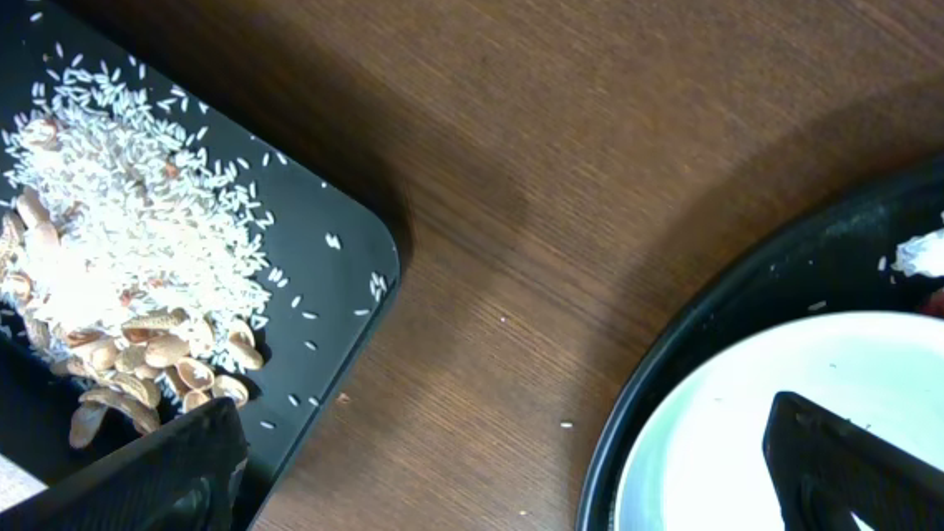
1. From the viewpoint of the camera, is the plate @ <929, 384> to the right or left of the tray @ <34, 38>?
right
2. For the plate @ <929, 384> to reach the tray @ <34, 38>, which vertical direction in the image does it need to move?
up
